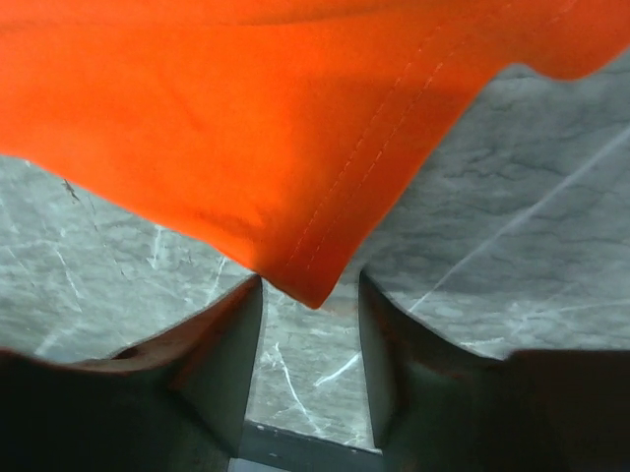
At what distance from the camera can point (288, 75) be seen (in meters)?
0.094

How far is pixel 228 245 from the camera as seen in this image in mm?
139

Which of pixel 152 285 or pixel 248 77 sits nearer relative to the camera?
pixel 248 77

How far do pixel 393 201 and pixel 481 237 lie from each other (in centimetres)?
3.1

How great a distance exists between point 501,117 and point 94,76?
0.358 feet

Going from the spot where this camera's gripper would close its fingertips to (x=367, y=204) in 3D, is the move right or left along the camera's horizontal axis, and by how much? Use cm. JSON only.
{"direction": "right", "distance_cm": 1.9}

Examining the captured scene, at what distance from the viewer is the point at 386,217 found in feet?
0.404

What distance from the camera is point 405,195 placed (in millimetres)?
115

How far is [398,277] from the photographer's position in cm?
14.3

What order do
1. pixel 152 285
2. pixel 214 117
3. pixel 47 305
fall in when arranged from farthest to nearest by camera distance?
pixel 47 305
pixel 152 285
pixel 214 117

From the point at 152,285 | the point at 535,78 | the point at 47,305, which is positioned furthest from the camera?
the point at 47,305

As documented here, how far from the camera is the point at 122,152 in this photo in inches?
4.85

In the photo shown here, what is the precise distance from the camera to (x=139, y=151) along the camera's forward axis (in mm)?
121

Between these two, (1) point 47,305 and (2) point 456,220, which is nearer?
(2) point 456,220

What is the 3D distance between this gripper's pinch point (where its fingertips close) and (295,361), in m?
0.085

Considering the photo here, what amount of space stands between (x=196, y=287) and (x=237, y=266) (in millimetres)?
33

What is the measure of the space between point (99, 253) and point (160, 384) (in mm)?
151

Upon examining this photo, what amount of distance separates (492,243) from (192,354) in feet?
0.305

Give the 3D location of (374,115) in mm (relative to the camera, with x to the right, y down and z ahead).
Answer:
(13, -30, 96)

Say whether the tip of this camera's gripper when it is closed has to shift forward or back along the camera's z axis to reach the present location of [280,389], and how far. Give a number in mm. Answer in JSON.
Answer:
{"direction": "forward", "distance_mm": 103}

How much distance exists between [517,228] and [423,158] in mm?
38

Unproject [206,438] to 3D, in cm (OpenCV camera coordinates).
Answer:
(-2.3, 4.0, 7.5)

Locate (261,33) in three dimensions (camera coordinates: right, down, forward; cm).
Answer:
(-1.4, -4.6, 8.9)

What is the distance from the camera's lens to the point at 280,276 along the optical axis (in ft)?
0.467

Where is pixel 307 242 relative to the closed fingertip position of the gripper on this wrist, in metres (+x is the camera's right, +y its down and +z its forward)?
(0.000, -0.016, -0.020)

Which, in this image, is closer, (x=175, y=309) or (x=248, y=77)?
(x=248, y=77)

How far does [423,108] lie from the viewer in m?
0.092
